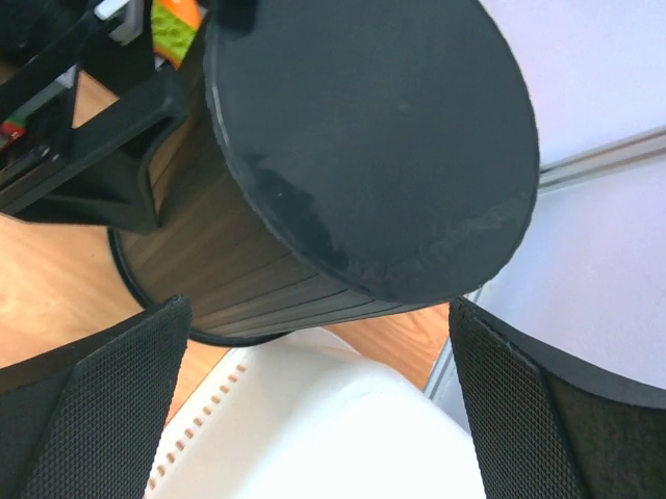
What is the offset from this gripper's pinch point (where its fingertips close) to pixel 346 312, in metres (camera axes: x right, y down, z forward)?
(0.011, 0.010, 0.057)

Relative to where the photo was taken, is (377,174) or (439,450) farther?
(439,450)

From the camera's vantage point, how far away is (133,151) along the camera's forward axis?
0.610 ft

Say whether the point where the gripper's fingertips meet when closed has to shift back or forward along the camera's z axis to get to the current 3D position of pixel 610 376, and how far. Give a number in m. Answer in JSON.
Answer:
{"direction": "back", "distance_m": 0.066}

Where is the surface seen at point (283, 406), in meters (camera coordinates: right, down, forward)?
(-0.036, 0.114, 0.323)

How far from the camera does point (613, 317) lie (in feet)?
1.523

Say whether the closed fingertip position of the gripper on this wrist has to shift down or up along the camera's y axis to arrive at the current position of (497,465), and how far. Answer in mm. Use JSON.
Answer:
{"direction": "down", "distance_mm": 32}

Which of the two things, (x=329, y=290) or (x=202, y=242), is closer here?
(x=329, y=290)

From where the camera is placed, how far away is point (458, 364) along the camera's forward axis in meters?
0.137

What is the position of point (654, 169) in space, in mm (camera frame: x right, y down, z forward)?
(394, -98, 541)

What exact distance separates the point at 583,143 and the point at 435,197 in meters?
0.526

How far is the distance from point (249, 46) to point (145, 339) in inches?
4.56

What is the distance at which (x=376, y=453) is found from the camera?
0.319 m

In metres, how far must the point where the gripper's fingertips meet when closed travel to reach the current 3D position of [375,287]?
0.038

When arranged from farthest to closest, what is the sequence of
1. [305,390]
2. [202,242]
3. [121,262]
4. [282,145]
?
[121,262] > [305,390] > [202,242] > [282,145]

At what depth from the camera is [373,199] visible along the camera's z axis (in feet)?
0.607

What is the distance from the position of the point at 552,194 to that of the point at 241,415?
55.0 cm

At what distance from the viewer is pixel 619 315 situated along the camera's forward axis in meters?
0.459

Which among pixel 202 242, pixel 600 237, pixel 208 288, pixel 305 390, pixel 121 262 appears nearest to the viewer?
pixel 202 242

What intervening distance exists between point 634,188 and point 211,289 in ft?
1.780

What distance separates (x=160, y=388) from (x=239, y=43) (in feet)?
0.411

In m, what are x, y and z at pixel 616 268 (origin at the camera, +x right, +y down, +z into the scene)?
(0.319, 0.022, 0.498)

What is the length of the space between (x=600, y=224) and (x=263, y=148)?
53.2 cm

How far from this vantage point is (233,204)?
172 millimetres

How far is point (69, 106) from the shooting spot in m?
0.180

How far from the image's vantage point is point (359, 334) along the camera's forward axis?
19.37 inches

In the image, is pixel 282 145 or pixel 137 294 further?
pixel 137 294
